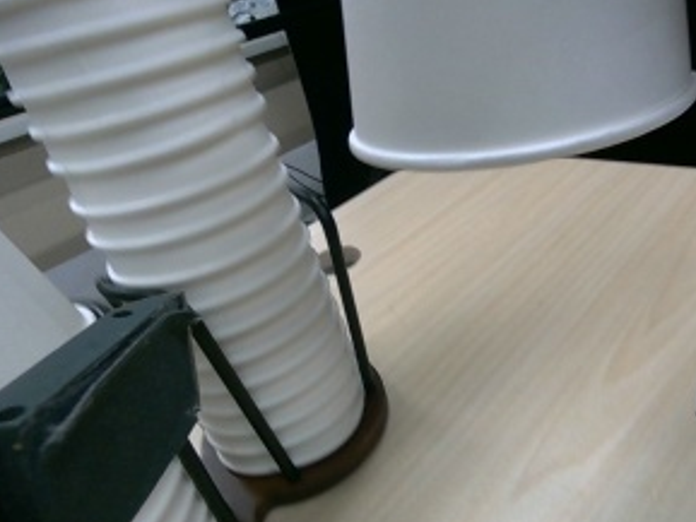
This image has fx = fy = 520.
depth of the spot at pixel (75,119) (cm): 18.6
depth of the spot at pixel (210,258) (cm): 20.8
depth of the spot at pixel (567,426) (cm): 24.9
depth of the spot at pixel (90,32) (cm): 17.0
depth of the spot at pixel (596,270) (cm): 34.7
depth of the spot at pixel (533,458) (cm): 23.9
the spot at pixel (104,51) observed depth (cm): 17.5
